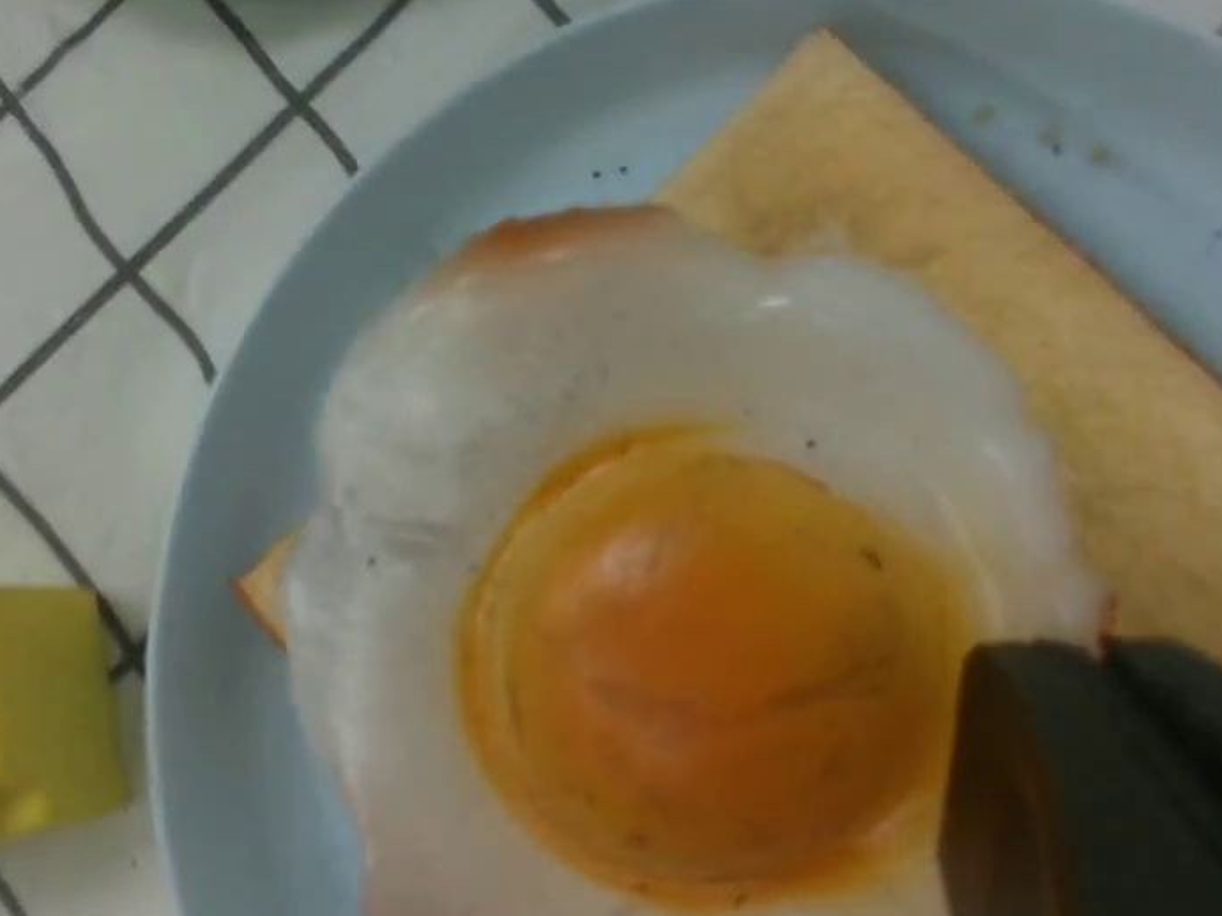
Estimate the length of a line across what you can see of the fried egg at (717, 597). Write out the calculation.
Real span ≈ 6.7 cm
Endpoints: (283, 597), (1102, 597)
Span in pixels = 1102 - 283 = 819 px
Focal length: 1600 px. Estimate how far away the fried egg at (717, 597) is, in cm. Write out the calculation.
Distance = focal length * real span / span in pixels = 1600 * 6.7 / 819 = 13.1 cm
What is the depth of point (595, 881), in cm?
13.1
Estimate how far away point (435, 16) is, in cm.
27.4
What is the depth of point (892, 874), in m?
0.127
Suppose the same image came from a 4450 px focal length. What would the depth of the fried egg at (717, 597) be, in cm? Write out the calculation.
Distance = focal length * real span / span in pixels = 4450 * 6.7 / 819 = 36.4 cm
